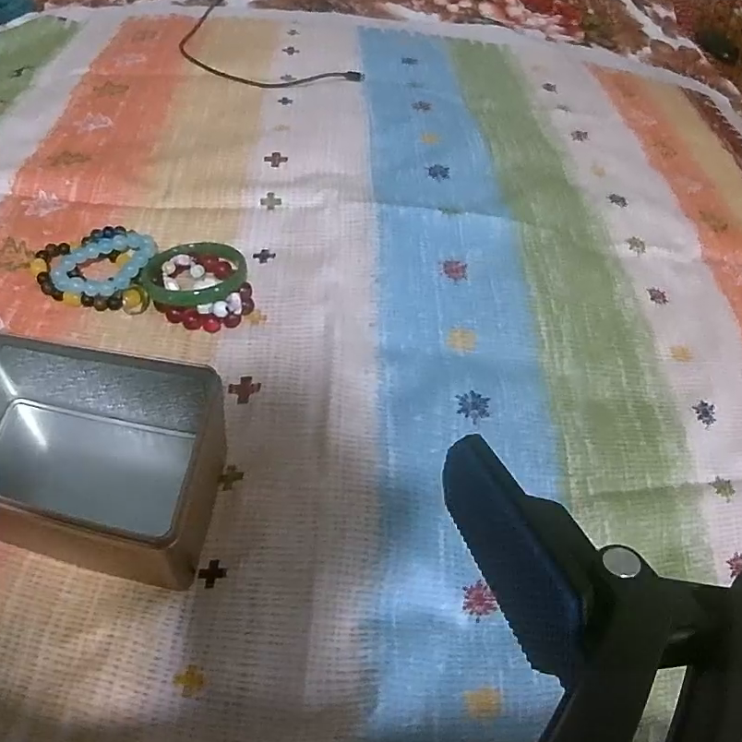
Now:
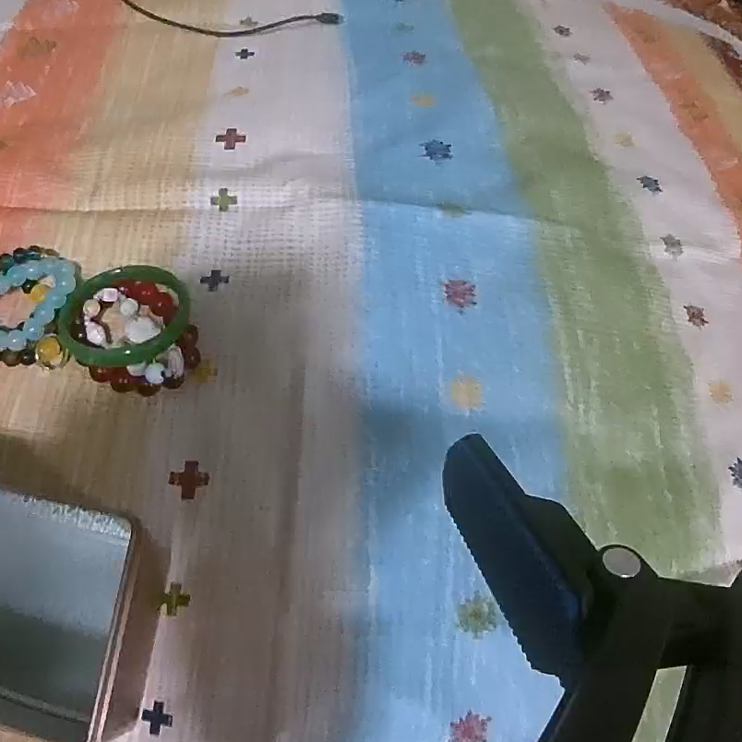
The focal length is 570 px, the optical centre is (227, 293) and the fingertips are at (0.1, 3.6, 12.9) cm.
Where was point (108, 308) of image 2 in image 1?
[181, 270]
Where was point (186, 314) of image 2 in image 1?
[243, 276]
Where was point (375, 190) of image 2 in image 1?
[389, 198]
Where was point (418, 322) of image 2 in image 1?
[422, 288]
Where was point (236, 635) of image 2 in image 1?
[282, 503]
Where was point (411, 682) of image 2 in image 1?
[427, 547]
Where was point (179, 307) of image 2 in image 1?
[237, 271]
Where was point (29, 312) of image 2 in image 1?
[115, 272]
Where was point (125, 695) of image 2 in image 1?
[188, 545]
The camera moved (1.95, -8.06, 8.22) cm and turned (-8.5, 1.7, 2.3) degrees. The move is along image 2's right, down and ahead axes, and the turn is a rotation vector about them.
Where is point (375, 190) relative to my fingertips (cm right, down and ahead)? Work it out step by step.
Match in image 1: (389, 198)
Lens distortion: small
With the camera's turn undone = (389, 198) rotated by (8.5, -1.7, -2.3) degrees = (371, 103)
Shift in y = 103 - 190 = -87 px
Pixels from centre = 103 - 293 = -190 px
Depth = (focal length * move down - pixels from centre * move ahead) / shift = (570 * (-8.06) - (-190) * 8.22) / (-87) = (-4594.2 - (-1561.8)) / (-87) = -3032.4 / (-87) = 34.9 cm
Right of the camera: about 9.3 cm
Down from the camera: about -6.5 cm
Offset = (right, down, depth) - fingertips = (9.3, -6.5, 34.9) - (0.1, 3.6, 12.9) = (9.2, -10.1, 22.0) cm
Between the fingers? no
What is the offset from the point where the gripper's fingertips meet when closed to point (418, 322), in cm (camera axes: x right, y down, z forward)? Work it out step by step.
Match in image 1: (422, 288)
Lens distortion: small
With the camera's turn undone = (422, 288) rotated by (8.5, -1.7, -2.3) degrees = (404, 196)
Shift in y = 196 - 322 = -126 px
Pixels from centre = 196 - 293 = -97 px
Depth = (focal length * move down - pixels from centre * move ahead) / shift = (570 * (-8.06) - (-97) * 8.22) / (-126) = (-4594.2 - (-797.34)) / (-126) = -3796.86 / (-126) = 30.1 cm
Right of the camera: about 10.5 cm
Down from the camera: about 1.6 cm
Offset = (right, down, depth) - fingertips = (10.5, 1.6, 30.1) - (0.1, 3.6, 12.9) = (10.4, -2.0, 17.2) cm
Between the fingers? no
